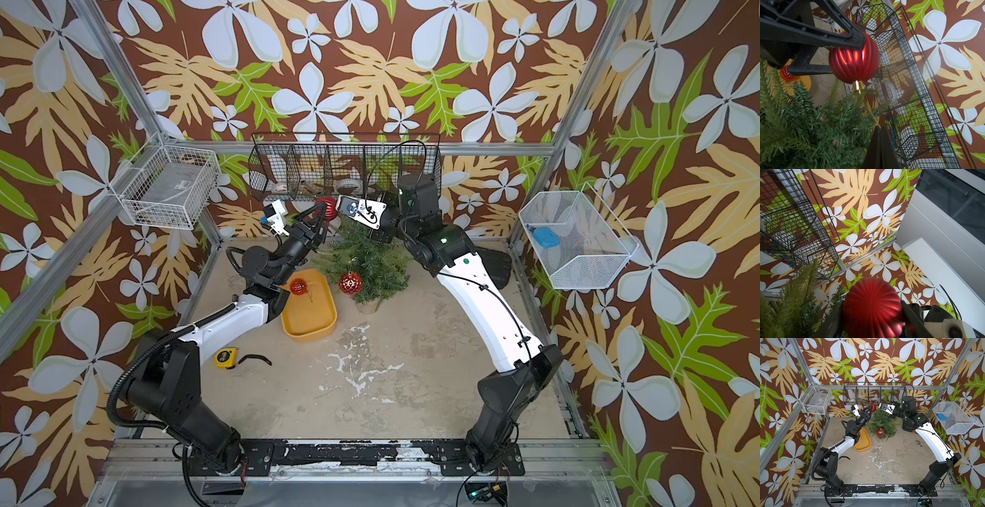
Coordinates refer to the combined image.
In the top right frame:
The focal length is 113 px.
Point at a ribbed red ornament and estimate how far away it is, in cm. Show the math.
Position in the image: (854, 62)
Opposite edges: (833, 73), (877, 48)
Apparent size = sqrt((877 - 833)^2 + (73 - 48)^2) = 51 px
True size ≈ 5.2 cm
Depth = focal length * true size / apparent size = 113 * 5.2 / 51 = 11.5 cm
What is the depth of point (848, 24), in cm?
10.8
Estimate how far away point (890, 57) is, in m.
0.505
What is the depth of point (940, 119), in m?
0.354
